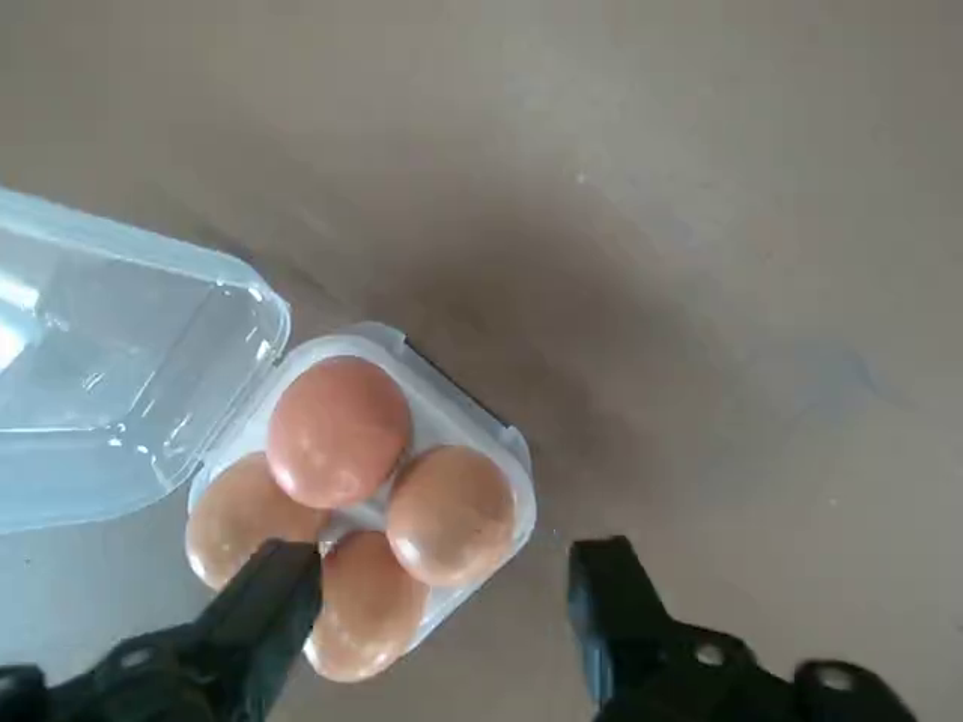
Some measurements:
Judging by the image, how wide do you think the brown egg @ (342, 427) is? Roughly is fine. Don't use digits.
Two inches
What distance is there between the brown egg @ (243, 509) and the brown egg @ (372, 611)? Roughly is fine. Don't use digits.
Two inches
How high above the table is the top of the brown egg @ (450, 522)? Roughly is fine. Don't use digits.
Two inches
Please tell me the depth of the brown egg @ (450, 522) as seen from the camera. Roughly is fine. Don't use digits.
Seven inches
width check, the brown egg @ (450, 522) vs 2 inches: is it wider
No
